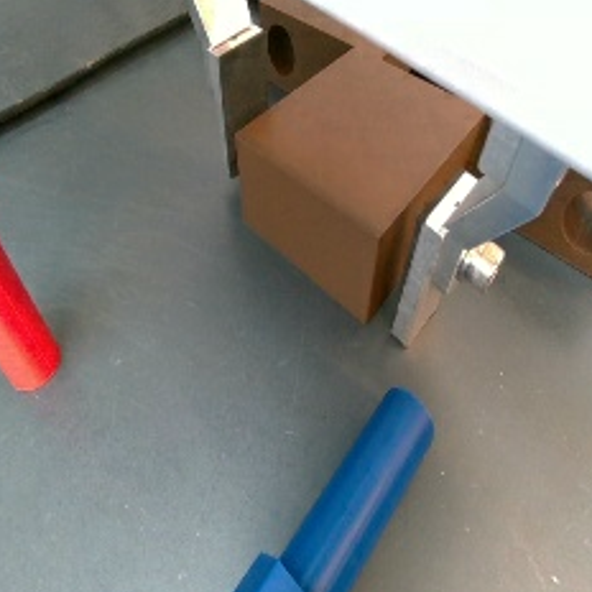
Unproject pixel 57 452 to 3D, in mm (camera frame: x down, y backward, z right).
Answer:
(33, -111, -67)

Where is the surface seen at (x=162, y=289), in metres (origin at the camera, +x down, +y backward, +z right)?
(-0.002, -0.142, -0.048)

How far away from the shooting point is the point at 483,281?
116 mm

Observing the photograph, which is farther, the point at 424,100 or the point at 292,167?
the point at 424,100

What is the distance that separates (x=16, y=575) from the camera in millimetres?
95

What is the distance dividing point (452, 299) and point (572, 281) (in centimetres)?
4.7

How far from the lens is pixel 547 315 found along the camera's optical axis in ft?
0.45

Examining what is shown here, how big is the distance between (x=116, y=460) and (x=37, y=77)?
0.17 meters

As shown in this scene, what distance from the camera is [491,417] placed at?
11.8 cm

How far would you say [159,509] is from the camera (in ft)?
0.34

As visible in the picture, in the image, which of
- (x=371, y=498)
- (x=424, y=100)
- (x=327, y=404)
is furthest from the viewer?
(x=424, y=100)

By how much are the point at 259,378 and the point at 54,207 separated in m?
0.11

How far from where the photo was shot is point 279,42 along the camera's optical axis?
210 mm

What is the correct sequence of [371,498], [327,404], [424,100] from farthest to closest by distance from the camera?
[424,100] → [327,404] → [371,498]

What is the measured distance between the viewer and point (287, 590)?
7.6 cm

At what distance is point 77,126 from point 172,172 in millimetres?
60

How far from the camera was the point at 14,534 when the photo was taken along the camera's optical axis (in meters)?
0.10

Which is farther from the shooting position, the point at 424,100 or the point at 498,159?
the point at 424,100

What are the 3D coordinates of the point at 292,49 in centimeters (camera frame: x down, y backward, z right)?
(-9.8, -21.3, -0.2)

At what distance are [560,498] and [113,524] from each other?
0.12 metres

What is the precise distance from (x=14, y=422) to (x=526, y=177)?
0.478 feet

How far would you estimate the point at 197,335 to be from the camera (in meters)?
0.13

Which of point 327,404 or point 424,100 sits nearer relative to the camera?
point 327,404
